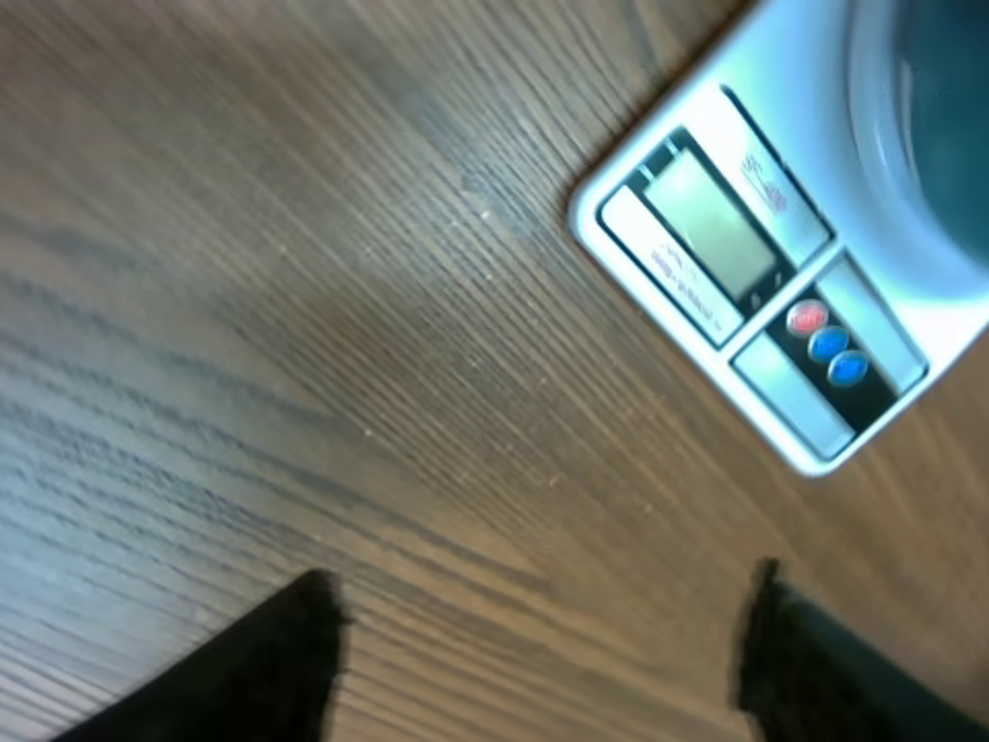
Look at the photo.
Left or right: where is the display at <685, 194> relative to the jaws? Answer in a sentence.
The lateral correction needed for the display at <685, 194> is to the right.
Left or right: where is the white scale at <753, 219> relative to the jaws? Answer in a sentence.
The lateral correction needed for the white scale at <753, 219> is to the right.
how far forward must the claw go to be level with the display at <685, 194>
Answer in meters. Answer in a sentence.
The forward offset of the display at <685, 194> from the gripper's fingertips along the gripper's pointing direction is 0.142 meters.
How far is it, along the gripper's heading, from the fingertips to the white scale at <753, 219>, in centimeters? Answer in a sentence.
Along the gripper's pointing direction, the white scale at <753, 219> lies ahead of the fingertips by 14.7 centimeters.
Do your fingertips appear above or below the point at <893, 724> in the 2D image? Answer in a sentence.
In the 2D image, the fingertips are above the point at <893, 724>.
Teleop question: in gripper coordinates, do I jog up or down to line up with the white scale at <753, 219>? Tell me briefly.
Move up.
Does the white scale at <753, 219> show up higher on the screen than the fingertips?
Yes.
